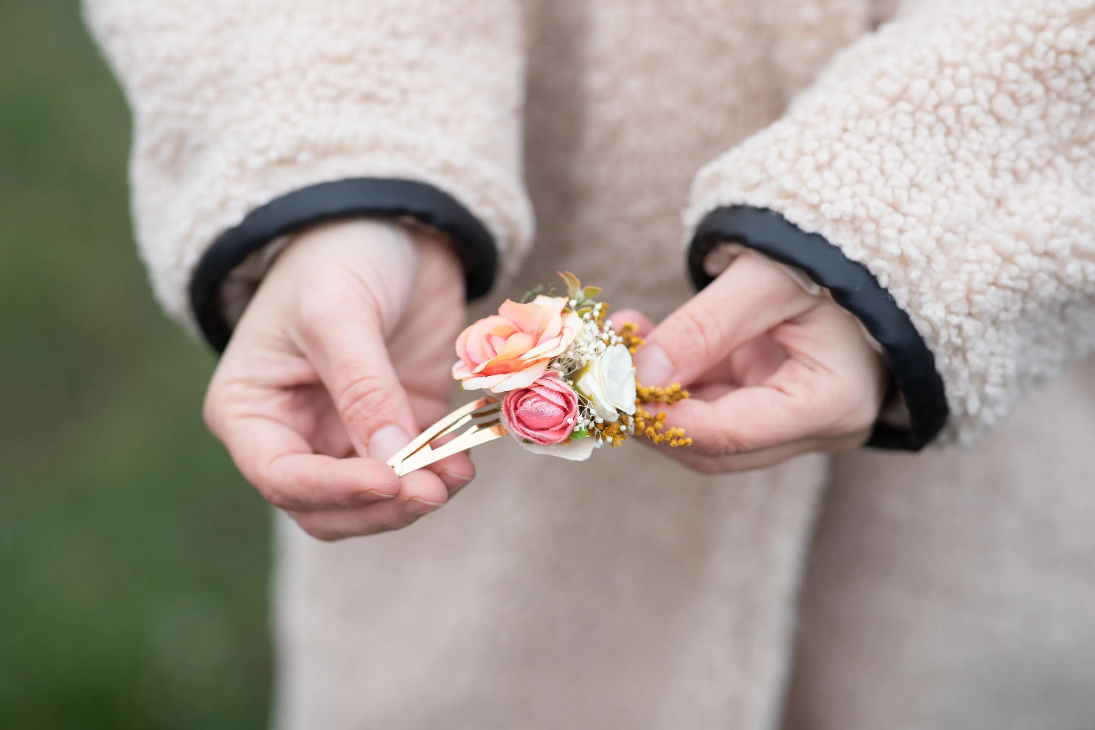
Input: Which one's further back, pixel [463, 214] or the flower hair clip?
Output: pixel [463, 214]
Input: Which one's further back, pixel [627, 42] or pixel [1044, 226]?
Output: pixel [627, 42]
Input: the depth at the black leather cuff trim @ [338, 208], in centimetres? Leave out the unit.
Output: 37
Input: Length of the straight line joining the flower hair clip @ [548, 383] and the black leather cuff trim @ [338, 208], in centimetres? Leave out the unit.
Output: 10
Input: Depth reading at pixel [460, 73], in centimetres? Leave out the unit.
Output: 42
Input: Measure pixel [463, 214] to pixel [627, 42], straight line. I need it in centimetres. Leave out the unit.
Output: 10
